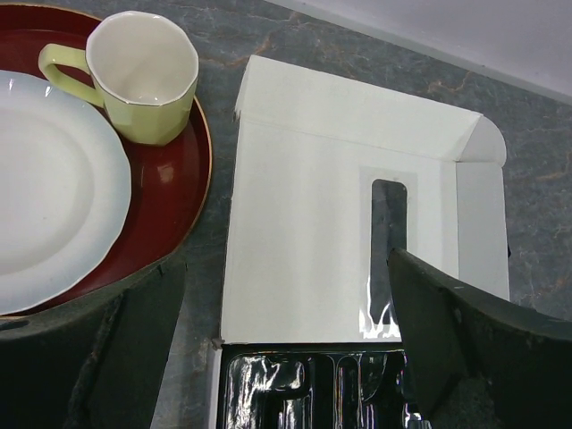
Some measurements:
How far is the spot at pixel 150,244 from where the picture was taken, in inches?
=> approximately 13.8 in
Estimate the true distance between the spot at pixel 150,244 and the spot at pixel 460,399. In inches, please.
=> approximately 12.7 in
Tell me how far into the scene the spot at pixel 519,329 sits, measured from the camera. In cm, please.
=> approximately 6.8 cm
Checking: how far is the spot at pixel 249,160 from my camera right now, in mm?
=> approximately 333 mm
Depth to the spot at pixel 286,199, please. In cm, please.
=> approximately 33.9 cm
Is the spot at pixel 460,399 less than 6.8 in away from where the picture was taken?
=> yes
